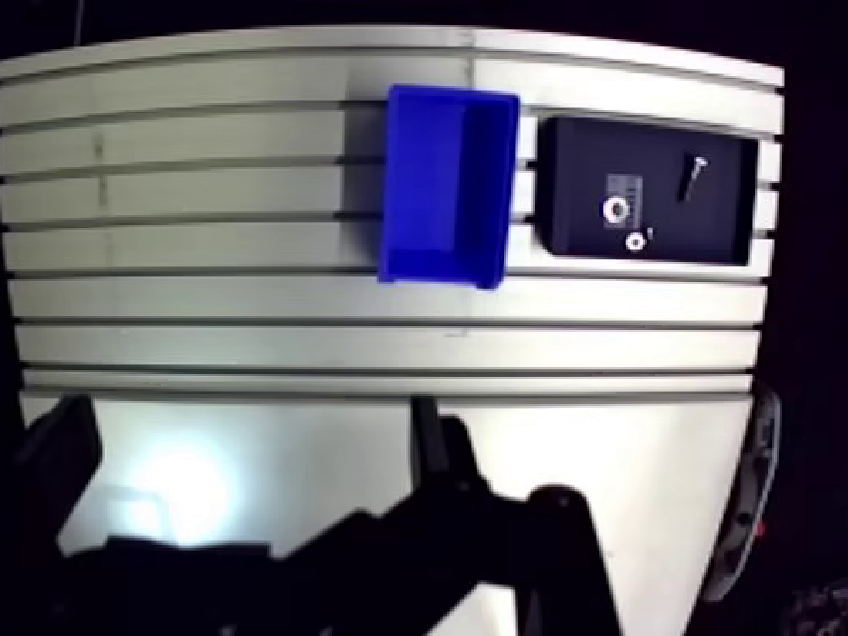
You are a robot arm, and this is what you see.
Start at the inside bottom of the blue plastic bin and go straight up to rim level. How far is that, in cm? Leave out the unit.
7.1
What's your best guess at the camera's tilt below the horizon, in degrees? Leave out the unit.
74
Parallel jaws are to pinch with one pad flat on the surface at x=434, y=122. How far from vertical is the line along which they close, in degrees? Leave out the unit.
2
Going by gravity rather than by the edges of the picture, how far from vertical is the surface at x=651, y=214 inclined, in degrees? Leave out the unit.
89
